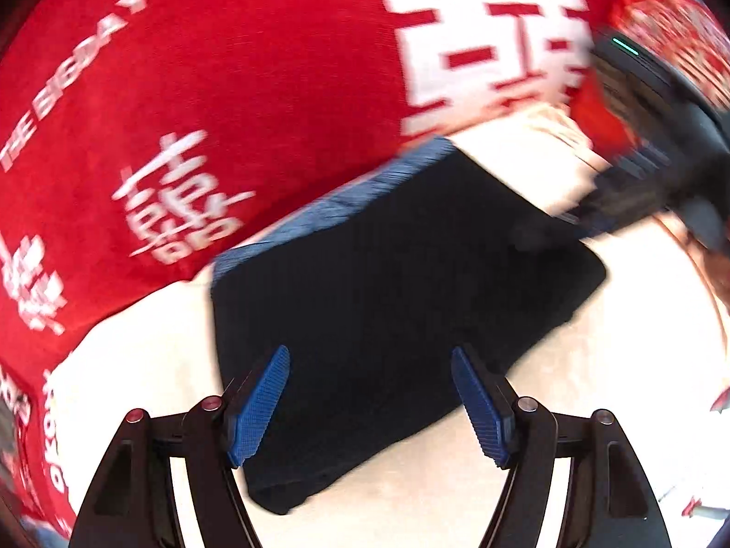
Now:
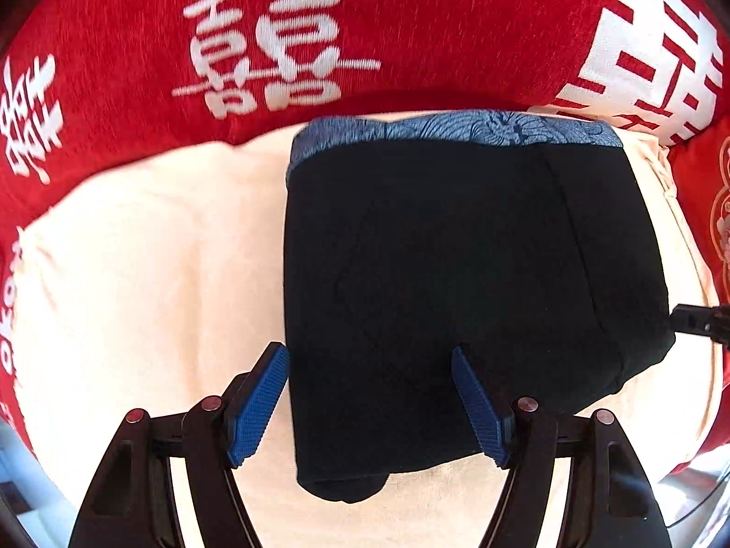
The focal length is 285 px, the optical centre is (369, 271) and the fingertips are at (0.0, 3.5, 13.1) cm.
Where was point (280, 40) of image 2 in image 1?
[182, 200]
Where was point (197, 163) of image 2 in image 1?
[165, 301]
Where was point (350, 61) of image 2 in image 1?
[233, 198]
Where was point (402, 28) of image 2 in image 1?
[251, 159]
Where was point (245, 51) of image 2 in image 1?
[165, 214]
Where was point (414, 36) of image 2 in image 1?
[262, 161]
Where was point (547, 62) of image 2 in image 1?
[371, 116]
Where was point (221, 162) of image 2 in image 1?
[181, 296]
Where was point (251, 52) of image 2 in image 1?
[169, 214]
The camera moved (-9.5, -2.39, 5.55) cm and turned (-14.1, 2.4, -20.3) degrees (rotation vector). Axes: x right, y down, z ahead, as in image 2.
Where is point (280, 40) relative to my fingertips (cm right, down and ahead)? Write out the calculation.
In image 1: (182, 200)
Lens distortion: too large to triangulate
Depth by eye ≈ 15.7 cm
Right of the camera ≈ -6.8 cm
Down from the camera ≈ -17.8 cm
Offset = (right, down, depth) - fingertips = (-6.8, -17.8, 15.7) - (0.0, 3.5, 13.1) = (-6.8, -21.3, 2.6) cm
Between the fingers? no
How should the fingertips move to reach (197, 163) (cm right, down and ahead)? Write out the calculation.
In image 1: (165, 301)
Lens distortion: too large to triangulate
Depth by eye ≈ 24.1 cm
Right of the camera ≈ -17.8 cm
Down from the camera ≈ -11.2 cm
Offset = (right, down, depth) - fingertips = (-17.8, -11.2, 24.1) - (0.0, 3.5, 13.1) = (-17.8, -14.7, 11.0) cm
Between the fingers? no
